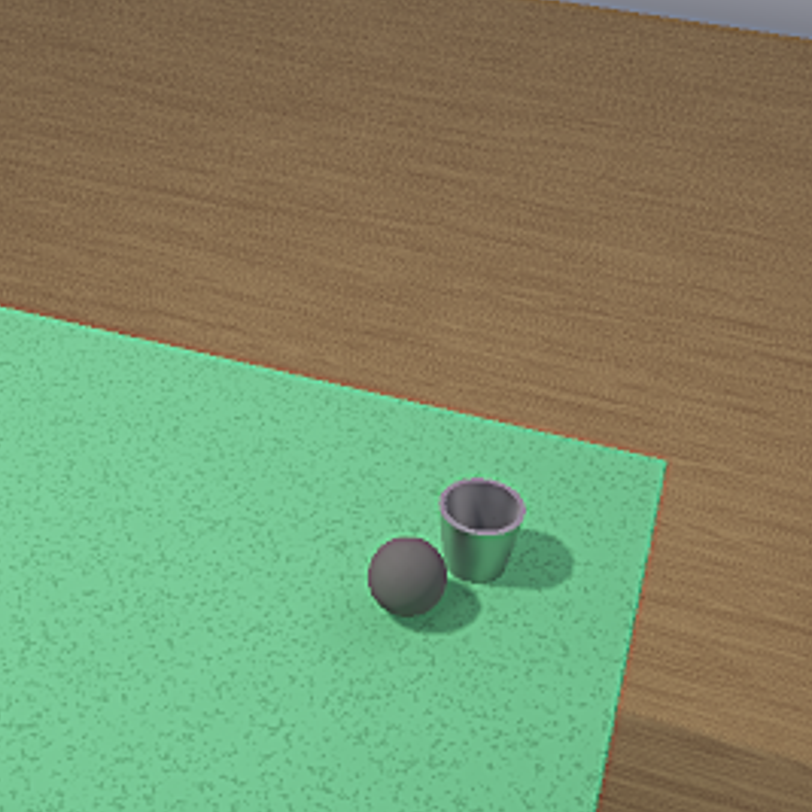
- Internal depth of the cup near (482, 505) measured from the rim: 5.9cm
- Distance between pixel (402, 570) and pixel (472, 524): 11.9cm
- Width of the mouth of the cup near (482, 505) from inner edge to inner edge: 6.1cm
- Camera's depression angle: 36 degrees
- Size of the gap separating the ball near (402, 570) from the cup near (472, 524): 1.6cm
